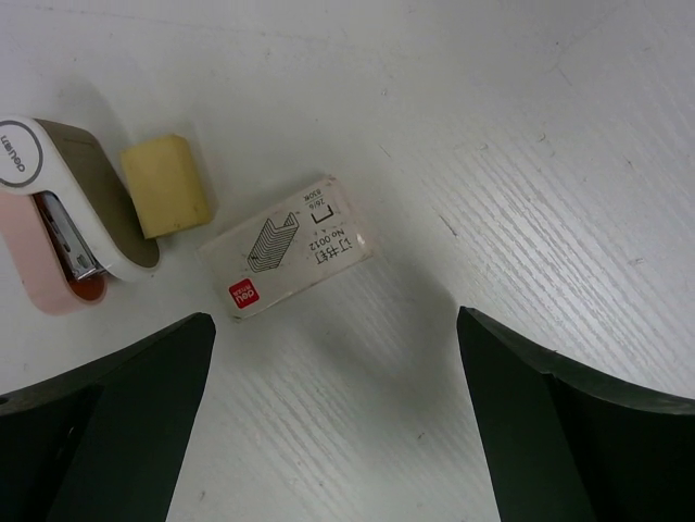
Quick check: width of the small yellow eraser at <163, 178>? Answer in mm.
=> Maybe 24 millimeters.
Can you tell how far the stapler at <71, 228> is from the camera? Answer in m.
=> It's roughly 0.145 meters from the lens.
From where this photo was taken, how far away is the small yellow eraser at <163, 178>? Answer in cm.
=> Around 14.8 centimeters.
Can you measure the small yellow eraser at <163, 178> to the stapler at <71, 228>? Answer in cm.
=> Roughly 3.5 centimeters.
